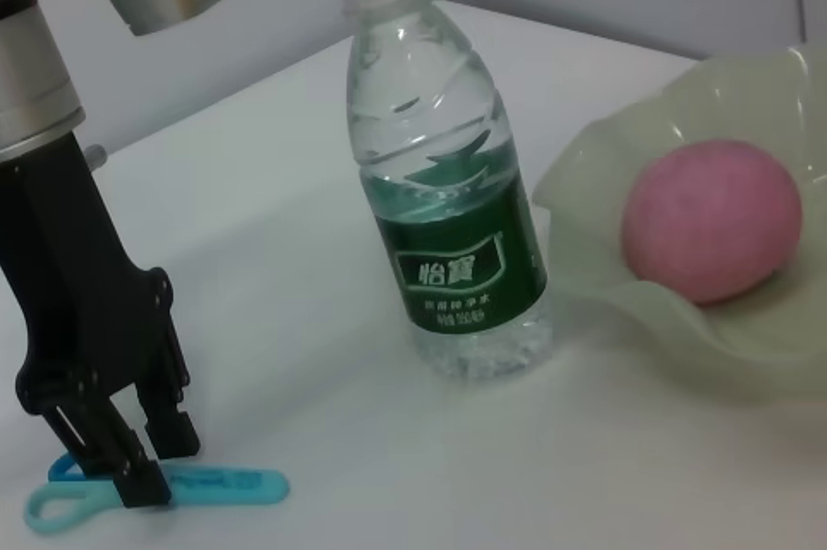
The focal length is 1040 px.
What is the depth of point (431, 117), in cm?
36.5
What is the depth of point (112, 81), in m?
0.81
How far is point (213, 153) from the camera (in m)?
0.75
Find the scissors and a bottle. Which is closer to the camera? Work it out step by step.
Scissors: at (229, 484), depth: about 41.9 cm
Bottle: at (450, 211), depth: about 37.6 cm
Depths: 37.6 < 41.9
Closer: bottle
